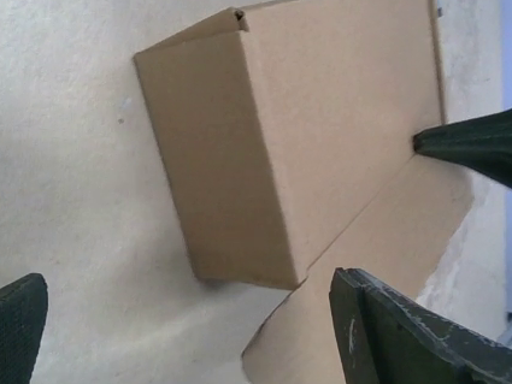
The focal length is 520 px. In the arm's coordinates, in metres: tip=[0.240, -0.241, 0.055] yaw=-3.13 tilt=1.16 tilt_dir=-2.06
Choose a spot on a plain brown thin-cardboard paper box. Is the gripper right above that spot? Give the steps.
Plain brown thin-cardboard paper box: pixel (292, 87)
Going straight down, the gripper lands at: (101, 271)
Offset right in the picture ≈ 0.039 m
Offset up in the picture ≈ 0.064 m
Picture right, in the arm's axes = (cos(yaw), sin(yaw)) = (cos(-3.13), sin(-3.13)) = (-1.000, -0.012)
Picture up, in the arm's axes = (-sin(yaw), cos(yaw)) = (0.012, -1.000)
Move = offset right · picture right + offset up · picture up = 0.039 · (-1.000, -0.012) + 0.064 · (0.012, -1.000) = (-0.038, -0.064) m
Goal = tip + move = (0.240, -0.241) + (-0.038, -0.064) = (0.202, -0.305) m
Length of the move = √((-0.038)² + (-0.064)²) = 0.074 m
Lined up (within 0.02 m)? 0.074 ≥ 0.02, so no
